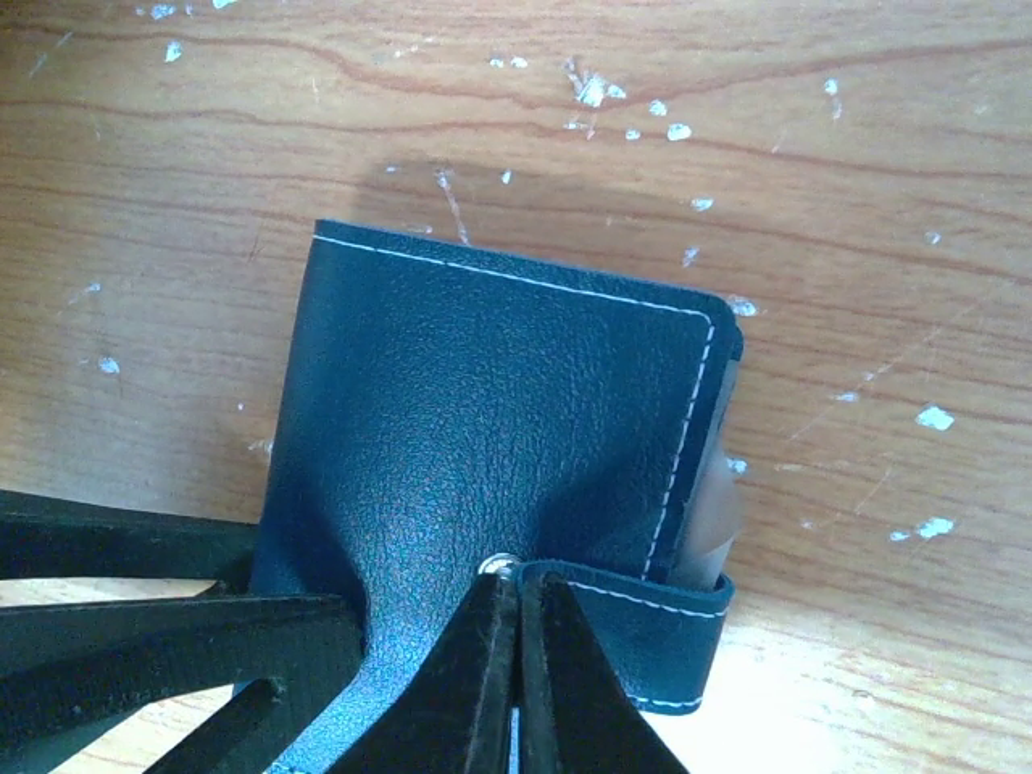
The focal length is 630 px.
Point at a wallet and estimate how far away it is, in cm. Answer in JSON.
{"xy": [489, 403], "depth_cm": 10.2}
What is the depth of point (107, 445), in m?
0.149
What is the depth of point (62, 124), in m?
0.145
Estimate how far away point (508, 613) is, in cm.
7.7
